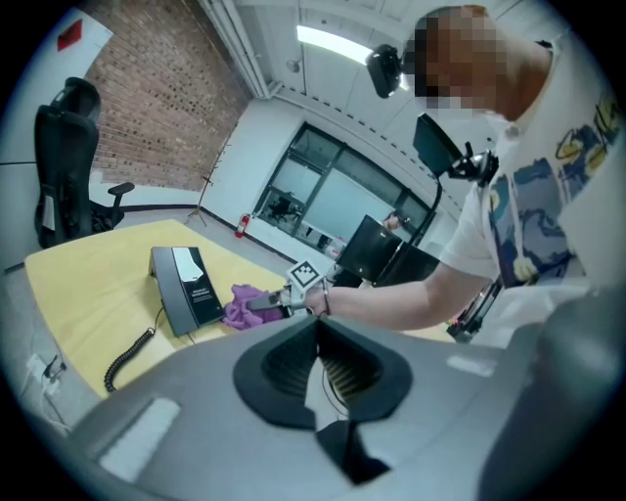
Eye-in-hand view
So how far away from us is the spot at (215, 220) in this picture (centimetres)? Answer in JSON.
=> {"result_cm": 250.5}
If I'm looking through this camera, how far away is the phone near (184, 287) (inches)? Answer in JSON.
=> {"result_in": 9.2}
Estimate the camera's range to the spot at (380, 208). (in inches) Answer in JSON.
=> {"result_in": 115.0}
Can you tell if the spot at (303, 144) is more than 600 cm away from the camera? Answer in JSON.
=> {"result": false}
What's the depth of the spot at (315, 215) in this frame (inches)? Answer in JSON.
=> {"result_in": 114.2}
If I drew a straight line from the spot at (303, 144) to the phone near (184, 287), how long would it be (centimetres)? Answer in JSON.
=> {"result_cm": 317.9}
